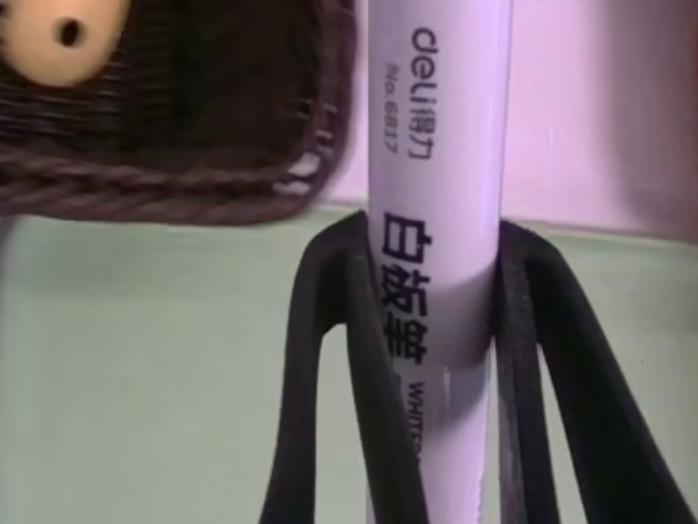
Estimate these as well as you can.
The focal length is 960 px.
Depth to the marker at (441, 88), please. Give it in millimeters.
107 mm
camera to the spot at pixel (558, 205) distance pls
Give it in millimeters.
443 mm
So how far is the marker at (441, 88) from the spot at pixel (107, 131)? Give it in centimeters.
27.0 cm
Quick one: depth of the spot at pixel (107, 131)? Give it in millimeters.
356 mm
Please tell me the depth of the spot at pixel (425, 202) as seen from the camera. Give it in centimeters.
11.3 cm
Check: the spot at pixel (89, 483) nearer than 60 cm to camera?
yes
